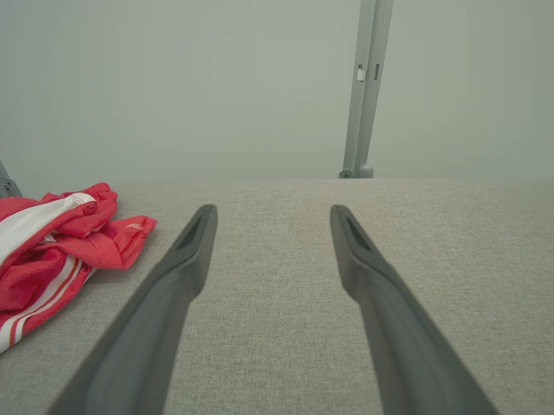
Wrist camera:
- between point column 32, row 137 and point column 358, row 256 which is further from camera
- point column 32, row 137
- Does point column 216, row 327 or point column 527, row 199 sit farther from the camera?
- point column 527, row 199
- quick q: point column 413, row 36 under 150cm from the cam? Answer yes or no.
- yes
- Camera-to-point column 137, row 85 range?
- 65.1cm
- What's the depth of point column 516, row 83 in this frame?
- 67.4cm
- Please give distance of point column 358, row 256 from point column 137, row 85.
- 74.0cm
